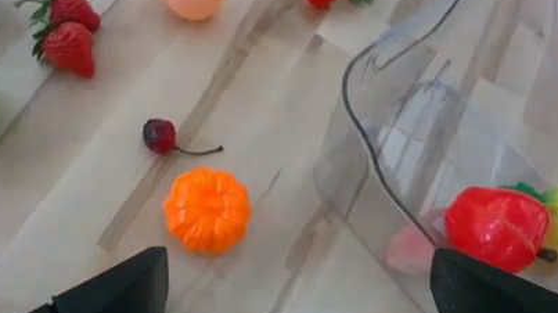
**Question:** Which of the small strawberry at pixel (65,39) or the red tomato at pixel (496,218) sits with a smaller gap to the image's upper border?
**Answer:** the small strawberry

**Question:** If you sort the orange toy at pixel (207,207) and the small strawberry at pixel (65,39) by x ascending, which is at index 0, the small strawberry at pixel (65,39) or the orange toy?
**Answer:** the small strawberry

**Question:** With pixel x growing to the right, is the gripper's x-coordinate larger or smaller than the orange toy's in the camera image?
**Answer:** larger

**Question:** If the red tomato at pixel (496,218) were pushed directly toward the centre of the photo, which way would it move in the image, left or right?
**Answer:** left

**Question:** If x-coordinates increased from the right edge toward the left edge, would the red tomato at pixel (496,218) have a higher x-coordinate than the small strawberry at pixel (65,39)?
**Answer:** no

